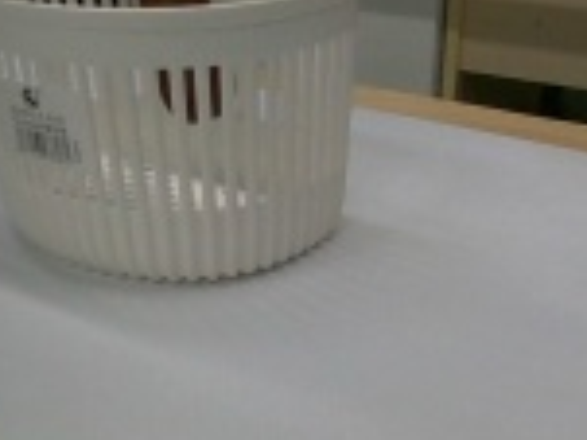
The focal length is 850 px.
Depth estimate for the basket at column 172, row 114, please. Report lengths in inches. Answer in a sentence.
The basket at column 172, row 114 sits 11.2 inches from the camera.

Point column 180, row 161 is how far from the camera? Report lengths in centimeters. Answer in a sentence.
Along the camera's viewing axis, point column 180, row 161 is 29.2 centimeters out.

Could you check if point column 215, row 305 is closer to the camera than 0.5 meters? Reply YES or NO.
YES

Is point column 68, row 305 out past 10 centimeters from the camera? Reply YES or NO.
YES

